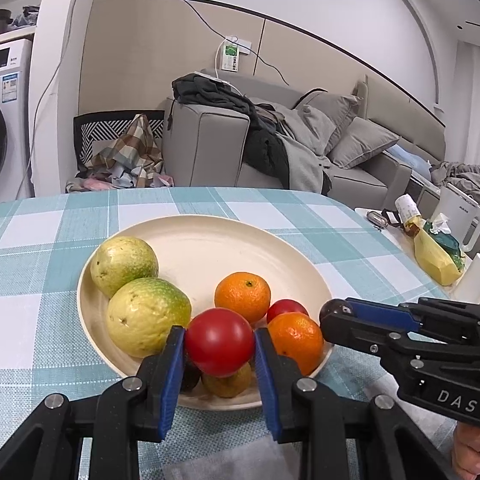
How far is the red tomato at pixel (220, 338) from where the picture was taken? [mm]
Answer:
106 mm
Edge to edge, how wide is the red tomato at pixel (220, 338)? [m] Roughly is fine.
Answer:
0.03 m
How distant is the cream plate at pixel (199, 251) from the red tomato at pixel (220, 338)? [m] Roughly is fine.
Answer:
0.15 m
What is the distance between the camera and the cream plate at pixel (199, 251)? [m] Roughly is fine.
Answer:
0.25 m
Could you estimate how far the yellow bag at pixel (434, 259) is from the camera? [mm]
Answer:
463 mm
